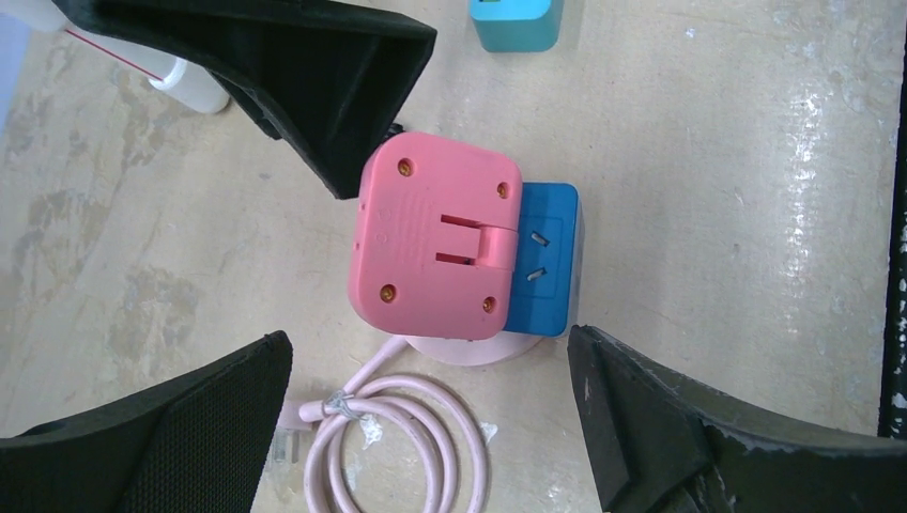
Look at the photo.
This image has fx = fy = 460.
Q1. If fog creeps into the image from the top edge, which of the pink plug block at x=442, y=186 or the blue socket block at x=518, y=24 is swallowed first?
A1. The blue socket block

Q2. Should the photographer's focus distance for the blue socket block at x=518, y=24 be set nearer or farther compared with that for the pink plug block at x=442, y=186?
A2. Farther

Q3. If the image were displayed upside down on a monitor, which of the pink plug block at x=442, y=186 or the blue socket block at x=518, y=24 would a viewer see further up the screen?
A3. The pink plug block

